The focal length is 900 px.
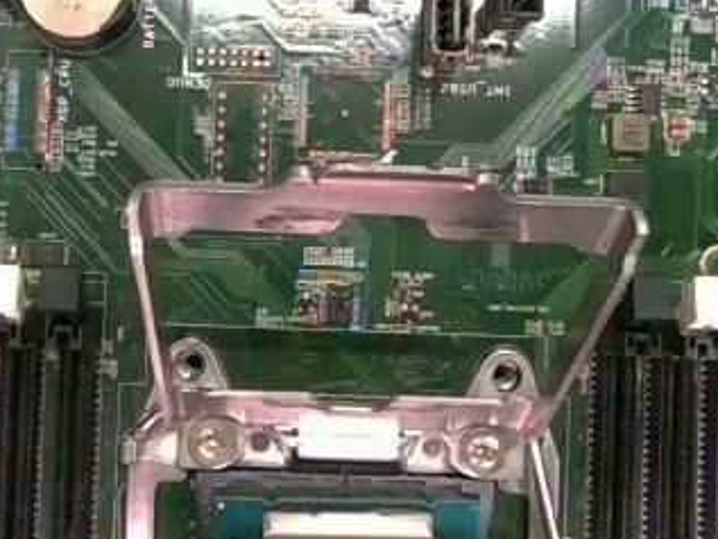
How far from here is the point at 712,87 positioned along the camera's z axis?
168 mm

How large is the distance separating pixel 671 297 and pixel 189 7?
9.7cm

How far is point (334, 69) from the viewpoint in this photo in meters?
0.162

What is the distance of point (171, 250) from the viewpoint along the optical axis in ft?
0.522

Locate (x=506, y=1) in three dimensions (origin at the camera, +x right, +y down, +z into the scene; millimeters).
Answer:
(26, -47, 159)

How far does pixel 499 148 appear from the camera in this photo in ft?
0.540

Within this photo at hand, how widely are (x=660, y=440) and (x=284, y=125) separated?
3.43 inches

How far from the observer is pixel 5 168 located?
157mm

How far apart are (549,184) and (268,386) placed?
0.062m

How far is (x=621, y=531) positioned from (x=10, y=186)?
0.410ft

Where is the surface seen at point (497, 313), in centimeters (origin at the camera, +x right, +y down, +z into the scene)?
(2.5, 0.8, 16.4)

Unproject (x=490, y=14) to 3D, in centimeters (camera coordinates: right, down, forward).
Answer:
(2.4, -4.6, 16.3)

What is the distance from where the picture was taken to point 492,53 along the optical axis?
0.539 ft

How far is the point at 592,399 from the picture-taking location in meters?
0.164

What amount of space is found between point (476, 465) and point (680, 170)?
2.56 inches

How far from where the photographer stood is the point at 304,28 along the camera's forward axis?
0.162m

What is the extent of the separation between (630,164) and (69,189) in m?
0.102

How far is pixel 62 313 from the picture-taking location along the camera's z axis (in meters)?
0.141
